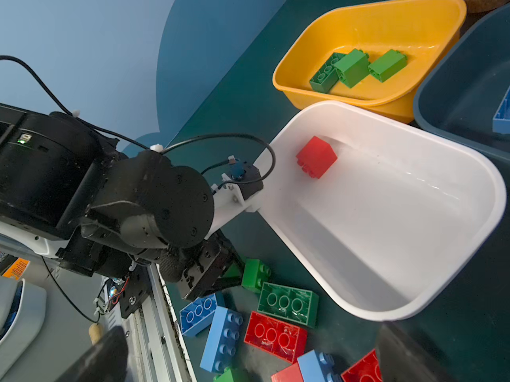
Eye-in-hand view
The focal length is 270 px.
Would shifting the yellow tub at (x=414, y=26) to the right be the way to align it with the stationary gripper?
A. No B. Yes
A.
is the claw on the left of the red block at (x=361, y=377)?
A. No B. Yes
B.
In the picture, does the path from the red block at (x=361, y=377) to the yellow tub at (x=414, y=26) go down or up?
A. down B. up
B.
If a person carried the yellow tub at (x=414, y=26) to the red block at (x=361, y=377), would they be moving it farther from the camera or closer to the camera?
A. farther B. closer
B.
